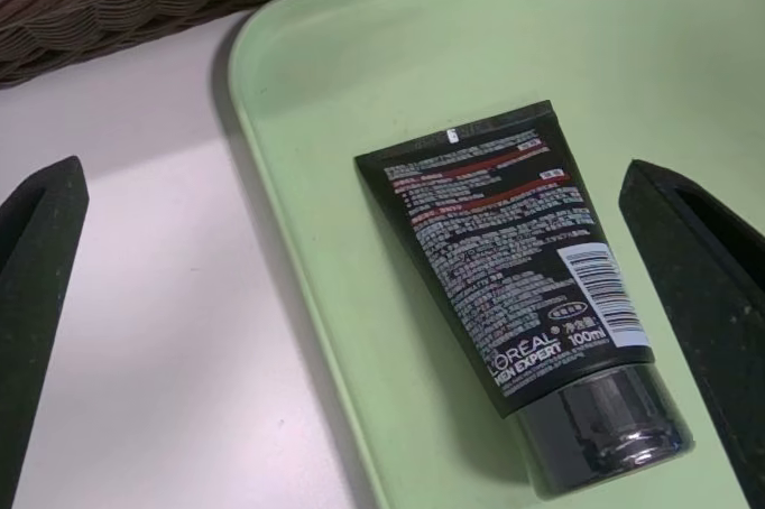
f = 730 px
Check the length of the black squeeze tube. Report lengths in centimetres. A rough figure will do. Leave out the unit.
Answer: 13
Set the gripper width for the black squeeze tube: how wide is it? Report lengths in centimetres. A rough figure will do. Leave out the unit.
Answer: 5
